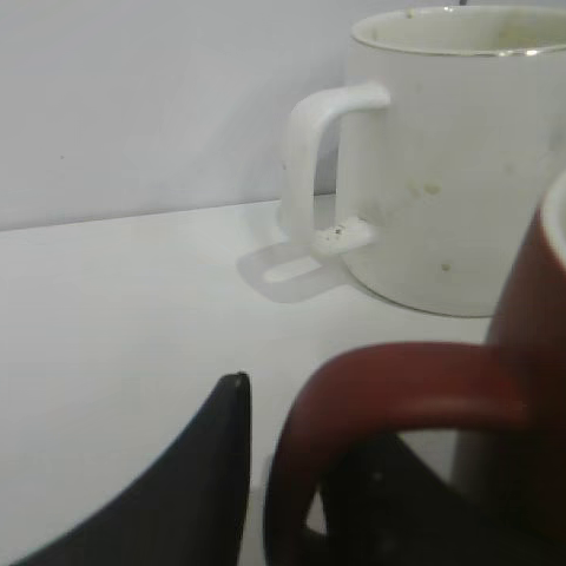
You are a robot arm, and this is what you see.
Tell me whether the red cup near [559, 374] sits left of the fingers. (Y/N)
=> N
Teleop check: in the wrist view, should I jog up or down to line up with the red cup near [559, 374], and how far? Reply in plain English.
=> For the arm to point straight at the red cup near [559, 374], its up/down shift in the gripper's own frame is 0.041 meters up.
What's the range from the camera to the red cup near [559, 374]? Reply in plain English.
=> Measured from the camera, the red cup near [559, 374] is 0.065 meters away.
